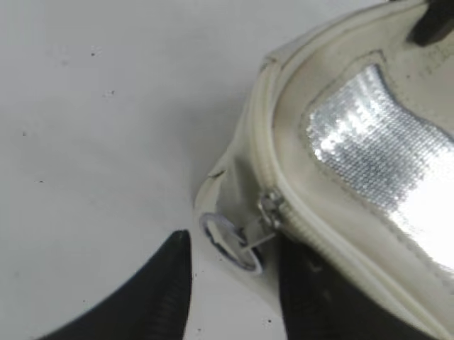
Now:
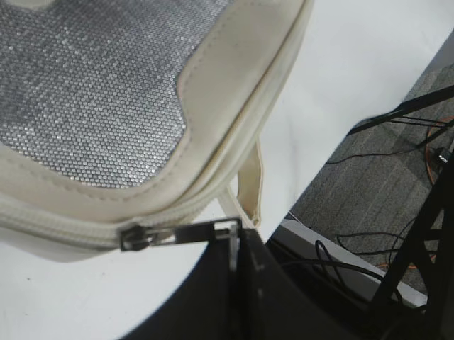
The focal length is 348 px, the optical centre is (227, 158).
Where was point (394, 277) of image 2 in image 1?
out of view
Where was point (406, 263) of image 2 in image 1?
out of view
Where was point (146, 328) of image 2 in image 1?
on the gripper
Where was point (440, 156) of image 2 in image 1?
out of view
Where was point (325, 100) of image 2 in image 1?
out of view
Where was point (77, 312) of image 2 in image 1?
out of view
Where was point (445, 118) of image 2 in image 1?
out of view
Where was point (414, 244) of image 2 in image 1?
out of view
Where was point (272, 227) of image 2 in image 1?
out of view
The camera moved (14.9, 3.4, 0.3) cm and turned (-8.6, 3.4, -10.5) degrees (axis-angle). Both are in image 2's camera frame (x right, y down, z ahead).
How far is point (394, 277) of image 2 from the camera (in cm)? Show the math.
Match in image 1: out of view, so can't triangulate
Depth by eye: about 44.5 cm
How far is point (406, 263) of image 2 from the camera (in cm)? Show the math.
Match in image 1: out of view, so can't triangulate
Depth by eye: about 42.9 cm
